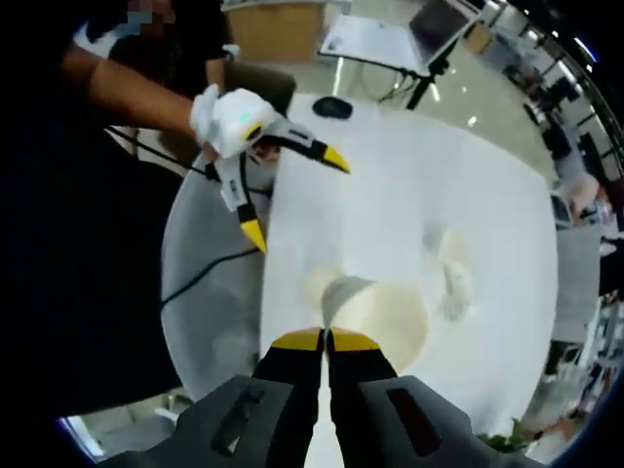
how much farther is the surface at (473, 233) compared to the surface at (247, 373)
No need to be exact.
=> 9 cm
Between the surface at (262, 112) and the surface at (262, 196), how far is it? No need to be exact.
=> 25 cm
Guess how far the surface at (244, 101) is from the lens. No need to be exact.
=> 16 cm
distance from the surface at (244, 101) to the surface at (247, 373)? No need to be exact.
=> 46 cm
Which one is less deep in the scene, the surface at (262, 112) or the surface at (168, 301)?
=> The surface at (262, 112)
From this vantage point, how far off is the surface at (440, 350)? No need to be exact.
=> 38 cm
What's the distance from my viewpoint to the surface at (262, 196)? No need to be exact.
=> 41 cm
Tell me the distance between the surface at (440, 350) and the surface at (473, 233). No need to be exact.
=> 30 cm
